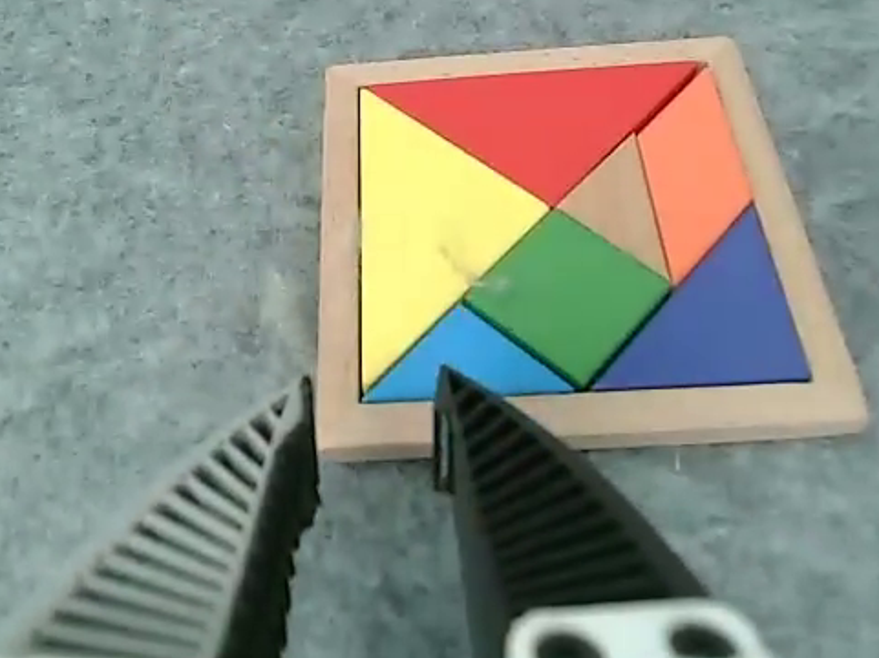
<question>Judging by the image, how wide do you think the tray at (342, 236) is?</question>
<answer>About 12.1 cm across.</answer>
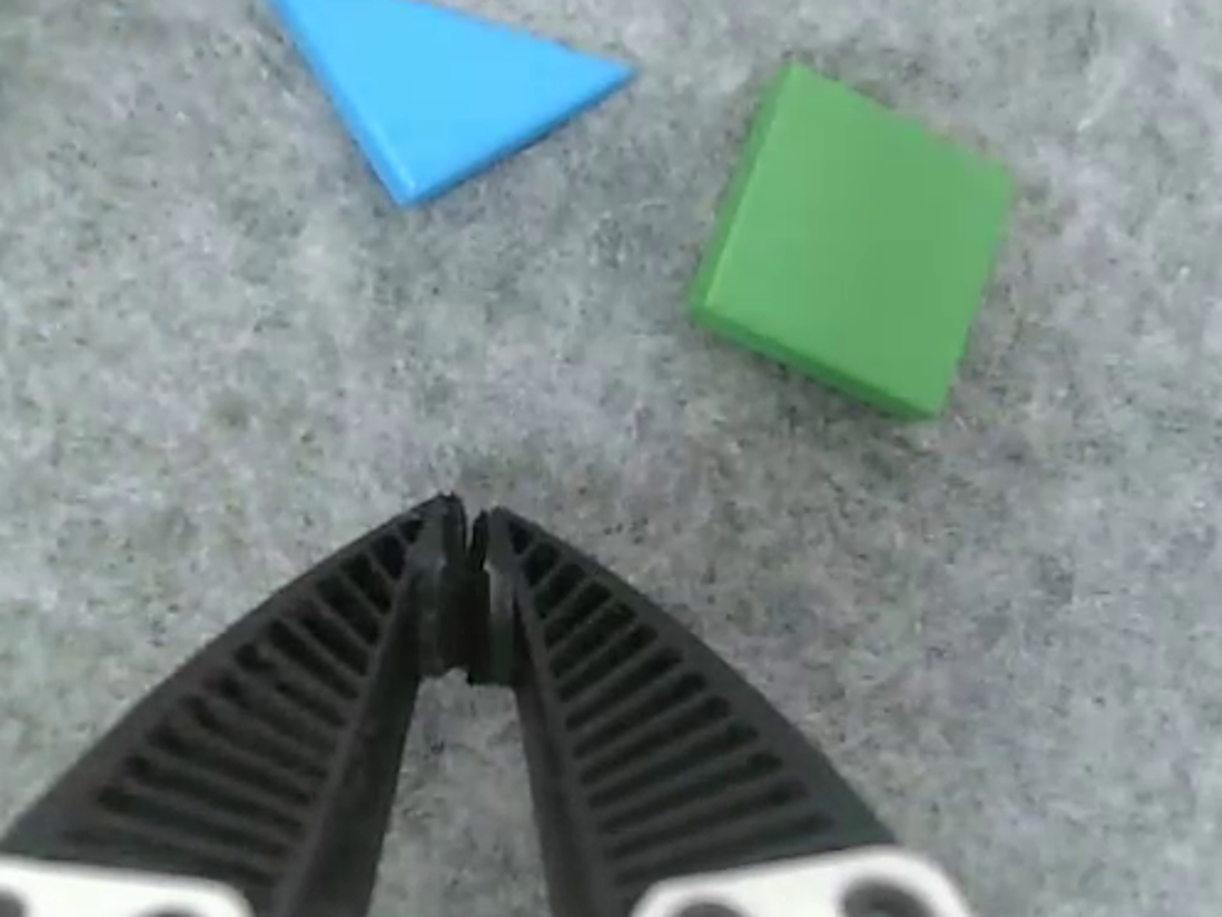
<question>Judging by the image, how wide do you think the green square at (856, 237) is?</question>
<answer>About 3.6 cm across.</answer>
